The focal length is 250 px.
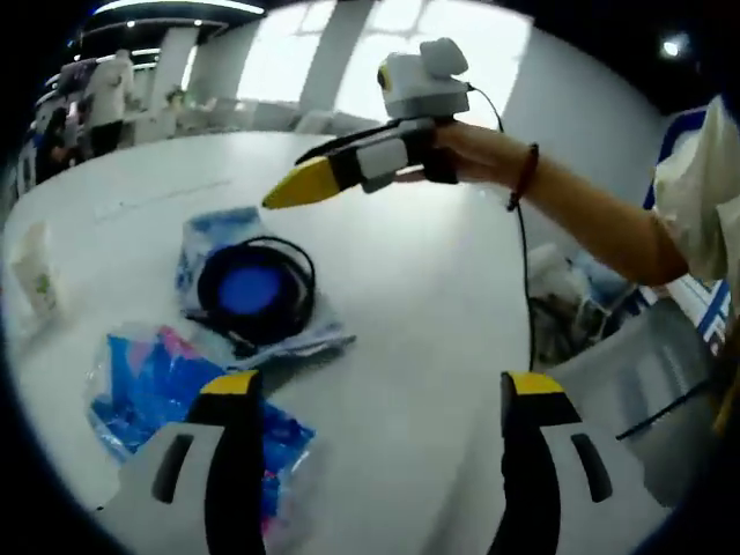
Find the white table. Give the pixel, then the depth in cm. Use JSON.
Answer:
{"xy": [428, 302], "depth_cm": 27.8}

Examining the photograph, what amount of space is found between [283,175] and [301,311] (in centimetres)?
41.4

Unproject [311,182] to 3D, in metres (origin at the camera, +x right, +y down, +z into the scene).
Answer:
(-0.040, -0.052, 0.133)

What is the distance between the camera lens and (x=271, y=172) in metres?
0.477

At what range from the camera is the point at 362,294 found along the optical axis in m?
0.253

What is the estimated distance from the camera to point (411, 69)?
0.466ft

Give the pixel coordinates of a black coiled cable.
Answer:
(257, 291)

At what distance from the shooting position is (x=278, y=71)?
7.917ft

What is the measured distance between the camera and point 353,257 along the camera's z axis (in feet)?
0.996

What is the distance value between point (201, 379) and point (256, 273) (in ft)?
0.369

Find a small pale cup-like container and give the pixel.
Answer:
[34, 272]

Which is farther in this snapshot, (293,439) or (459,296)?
(459,296)

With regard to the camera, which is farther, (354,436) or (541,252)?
(541,252)

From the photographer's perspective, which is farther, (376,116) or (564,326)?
(376,116)

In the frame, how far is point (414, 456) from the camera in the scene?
0.426 ft

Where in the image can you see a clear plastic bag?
(222, 227)

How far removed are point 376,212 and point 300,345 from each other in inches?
13.57

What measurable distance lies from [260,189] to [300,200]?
32.3 cm

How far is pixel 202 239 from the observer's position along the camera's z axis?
0.207 m

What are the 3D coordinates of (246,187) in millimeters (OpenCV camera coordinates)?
(-239, -151, 379)

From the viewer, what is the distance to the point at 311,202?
140 millimetres
